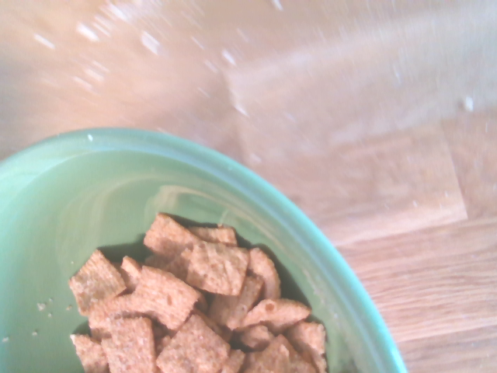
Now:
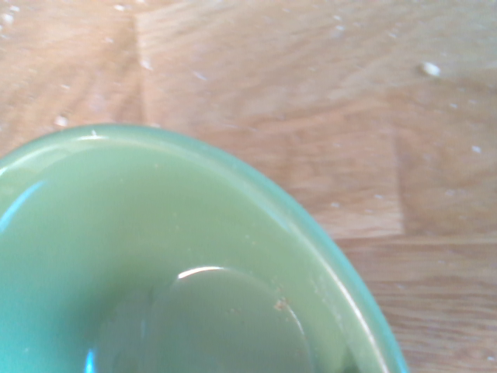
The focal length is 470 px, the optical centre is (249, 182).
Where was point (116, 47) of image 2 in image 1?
[211, 99]
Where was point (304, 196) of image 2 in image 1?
[390, 200]
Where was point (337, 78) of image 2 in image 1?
[403, 114]
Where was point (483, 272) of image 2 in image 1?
out of view
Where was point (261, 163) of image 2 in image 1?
[351, 179]
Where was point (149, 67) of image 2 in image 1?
[246, 113]
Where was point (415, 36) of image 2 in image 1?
[453, 85]
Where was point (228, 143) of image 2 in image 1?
[321, 167]
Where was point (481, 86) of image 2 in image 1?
out of view
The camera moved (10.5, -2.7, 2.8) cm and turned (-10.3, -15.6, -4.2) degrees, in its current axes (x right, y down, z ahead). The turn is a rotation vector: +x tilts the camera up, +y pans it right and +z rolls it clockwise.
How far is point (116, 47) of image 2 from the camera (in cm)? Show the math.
In image 1: (211, 99)
Lens distortion: small
Without the rotation = (211, 99) rotated by (10.3, 15.6, 4.2) degrees = (352, 7)
Disparity in x = 352 − 116 = 236 px
Pixels from centre = 352 − 249 = 103 px
Depth = (focal length × move right − pixels from centre × move ahead) ÷ disparity = (470 × 10.5 − 103 × 2.8) ÷ 236 = (4935 − 288.4) ÷ 236 = 4646.6 ÷ 236 = 19.7 cm
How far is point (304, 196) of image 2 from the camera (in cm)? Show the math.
In image 1: (390, 200)
Lens distortion: small
Without the rotation = (390, 200) rotated by (10.3, 15.6, 4.2) degrees = (549, 128)
Disparity in x = 549 − 304 = 245 px
Pixels from centre = 549 − 249 = 300 px
Depth = (focal length × move right − pixels from centre × move ahead) ÷ disparity = (470 × 10.5 − 300 × 2.8) ÷ 245 = (4935 − 840) ÷ 245 = 4095 ÷ 245 = 16.7 cm
